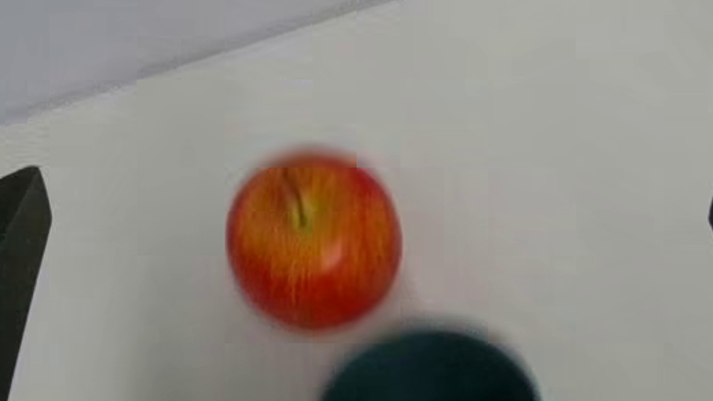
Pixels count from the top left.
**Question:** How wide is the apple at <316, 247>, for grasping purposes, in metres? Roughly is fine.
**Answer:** 0.07 m

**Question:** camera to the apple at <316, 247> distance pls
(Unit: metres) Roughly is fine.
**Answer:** 0.36 m

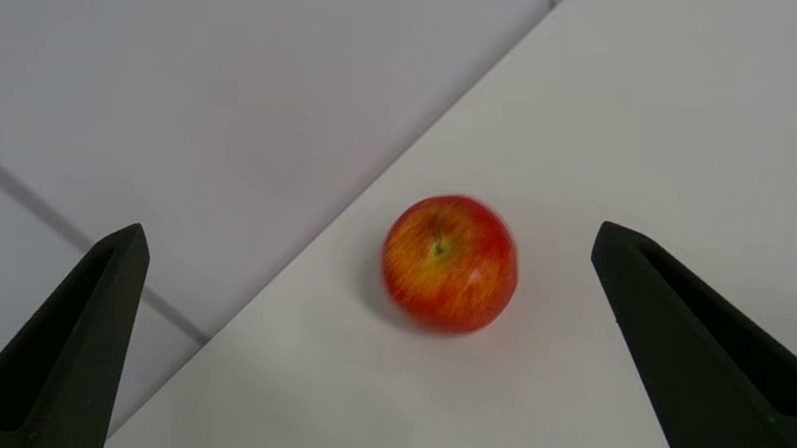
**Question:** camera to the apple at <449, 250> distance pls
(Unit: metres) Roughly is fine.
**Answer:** 0.33 m

